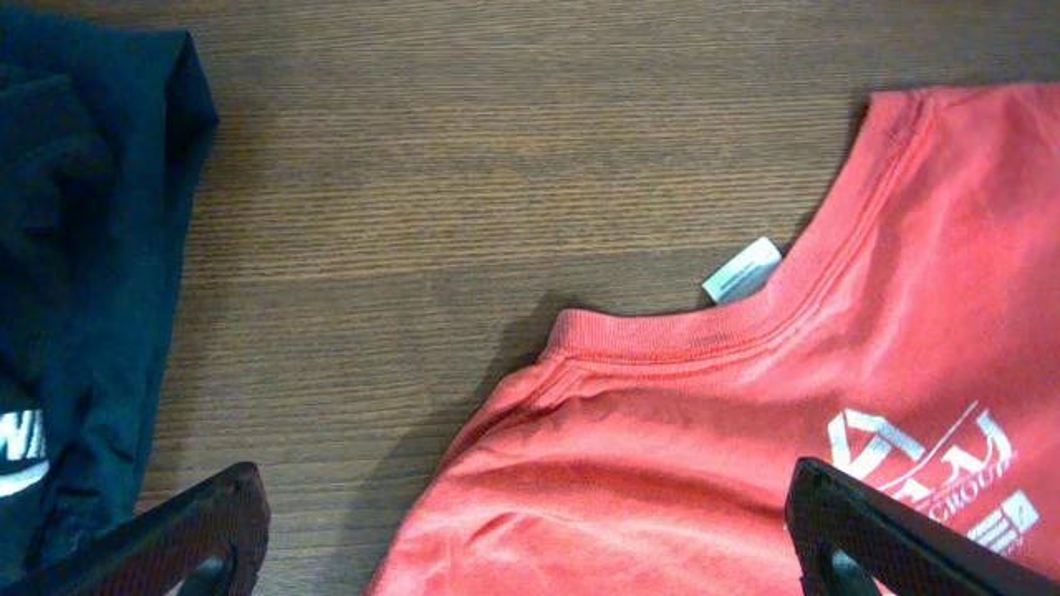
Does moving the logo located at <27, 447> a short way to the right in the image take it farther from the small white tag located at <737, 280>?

no

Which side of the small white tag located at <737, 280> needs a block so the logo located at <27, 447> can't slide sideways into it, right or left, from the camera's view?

left

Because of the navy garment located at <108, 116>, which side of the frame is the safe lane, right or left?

right

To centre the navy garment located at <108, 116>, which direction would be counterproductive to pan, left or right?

right

